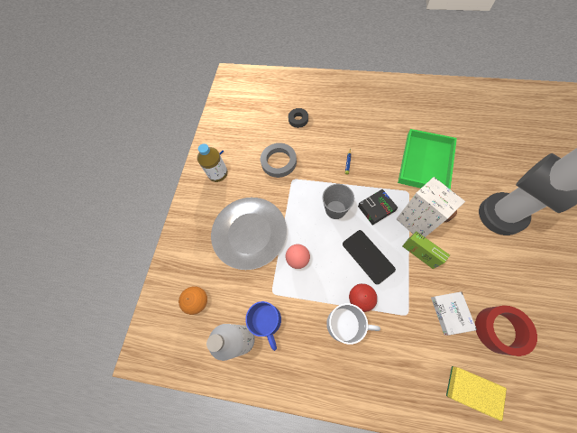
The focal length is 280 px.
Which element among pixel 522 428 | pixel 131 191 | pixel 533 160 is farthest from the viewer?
pixel 131 191

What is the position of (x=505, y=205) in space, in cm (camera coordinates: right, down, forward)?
(56.1, -2.9, 72.7)

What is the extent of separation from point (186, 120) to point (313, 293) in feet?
6.381

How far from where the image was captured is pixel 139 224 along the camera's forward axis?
189.0 centimetres

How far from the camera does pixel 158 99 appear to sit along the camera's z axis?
2.309 metres

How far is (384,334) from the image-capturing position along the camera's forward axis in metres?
0.703

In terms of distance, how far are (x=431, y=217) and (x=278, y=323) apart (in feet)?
1.461

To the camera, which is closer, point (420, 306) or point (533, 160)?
point (420, 306)

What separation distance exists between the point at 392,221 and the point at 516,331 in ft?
1.272

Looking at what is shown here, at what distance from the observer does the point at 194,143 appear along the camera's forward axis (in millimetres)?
970

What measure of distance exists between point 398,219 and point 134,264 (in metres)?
1.645

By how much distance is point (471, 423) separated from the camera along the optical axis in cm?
62.3

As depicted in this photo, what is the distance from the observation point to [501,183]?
834 millimetres

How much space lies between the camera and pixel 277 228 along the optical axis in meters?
0.818

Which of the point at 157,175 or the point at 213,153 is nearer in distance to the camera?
the point at 213,153

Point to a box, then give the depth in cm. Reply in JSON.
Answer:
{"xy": [377, 207], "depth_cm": 80.2}

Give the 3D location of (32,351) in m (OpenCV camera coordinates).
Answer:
(-1.486, 0.781, 1.628)

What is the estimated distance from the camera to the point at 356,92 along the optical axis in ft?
3.298

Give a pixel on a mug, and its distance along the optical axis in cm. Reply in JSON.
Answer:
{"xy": [348, 324], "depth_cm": 71.4}
